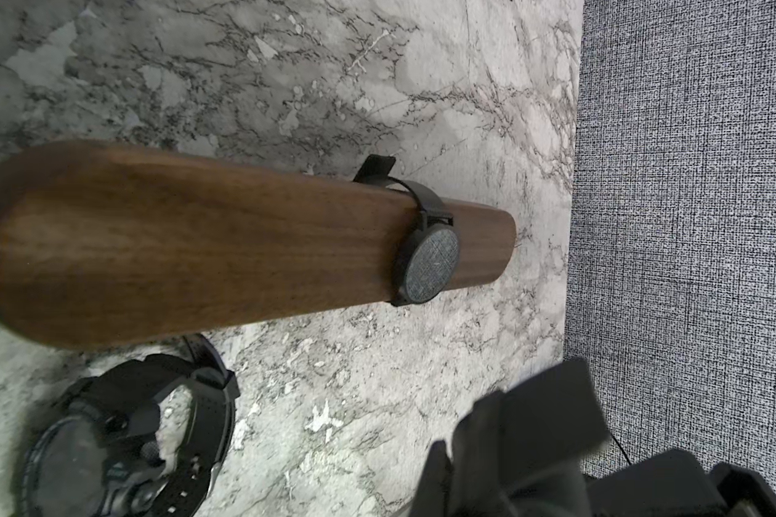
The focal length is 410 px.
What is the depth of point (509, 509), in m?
0.064
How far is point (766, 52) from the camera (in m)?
0.582
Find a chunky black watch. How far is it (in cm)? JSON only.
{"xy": [103, 509], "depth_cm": 12.9}
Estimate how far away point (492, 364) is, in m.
0.453
